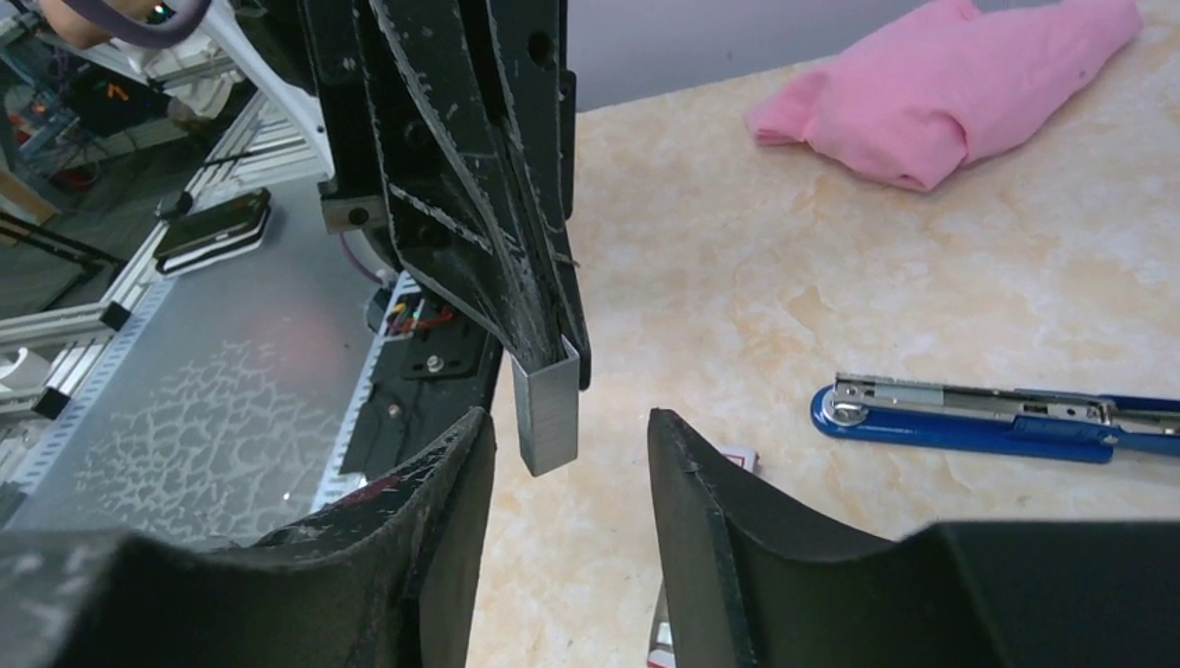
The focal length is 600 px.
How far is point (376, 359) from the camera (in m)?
0.537
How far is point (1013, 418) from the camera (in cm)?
32.4
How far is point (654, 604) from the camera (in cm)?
34.8
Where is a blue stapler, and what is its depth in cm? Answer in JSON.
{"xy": [1030, 423], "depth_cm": 31.9}
